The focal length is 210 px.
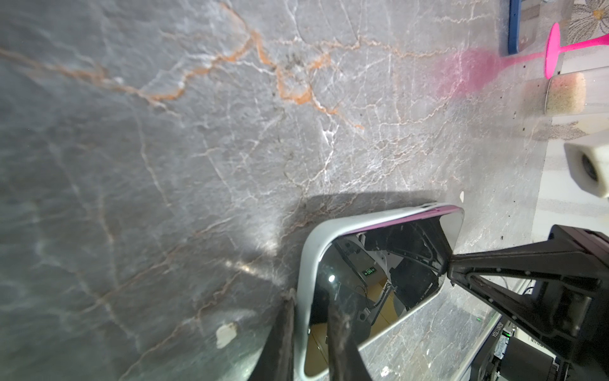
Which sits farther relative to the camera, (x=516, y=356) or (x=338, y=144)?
(x=516, y=356)

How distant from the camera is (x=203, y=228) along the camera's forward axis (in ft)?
0.24

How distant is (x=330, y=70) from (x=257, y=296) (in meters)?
0.10

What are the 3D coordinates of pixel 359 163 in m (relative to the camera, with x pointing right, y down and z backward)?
(0.025, -0.012, -0.113)

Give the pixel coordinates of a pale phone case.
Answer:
[304,264]

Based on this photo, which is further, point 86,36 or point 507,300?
point 507,300

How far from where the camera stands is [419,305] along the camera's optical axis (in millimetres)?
160

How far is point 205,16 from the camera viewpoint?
0.06m

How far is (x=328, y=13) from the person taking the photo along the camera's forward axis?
89 mm

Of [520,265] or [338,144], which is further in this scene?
[520,265]

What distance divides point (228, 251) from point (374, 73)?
10.5 centimetres

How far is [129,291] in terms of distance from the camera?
0.06 meters

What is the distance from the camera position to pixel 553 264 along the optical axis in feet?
0.46

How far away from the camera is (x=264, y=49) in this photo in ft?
0.25

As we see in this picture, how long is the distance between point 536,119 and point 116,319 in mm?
530

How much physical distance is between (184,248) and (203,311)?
2.4 cm

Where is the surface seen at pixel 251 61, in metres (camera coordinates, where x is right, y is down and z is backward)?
(-0.021, -0.041, -0.074)

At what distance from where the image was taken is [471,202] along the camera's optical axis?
219 mm
